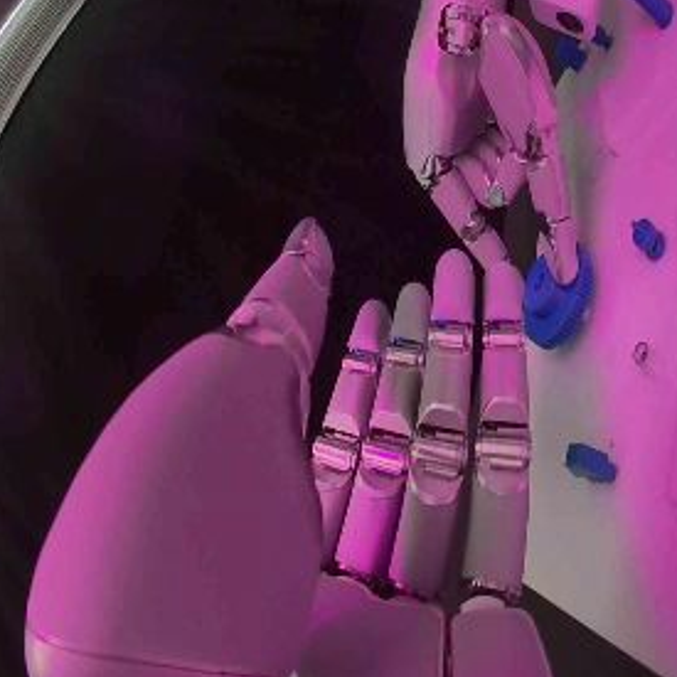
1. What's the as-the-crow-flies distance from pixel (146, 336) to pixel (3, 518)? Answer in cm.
55.0
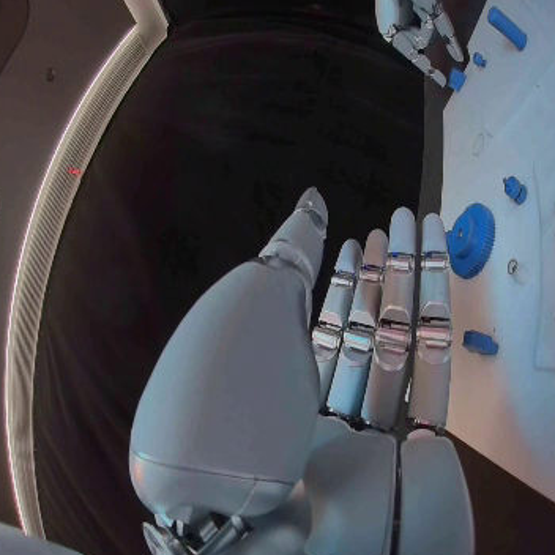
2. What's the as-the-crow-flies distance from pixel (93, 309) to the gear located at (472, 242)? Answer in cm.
111.0
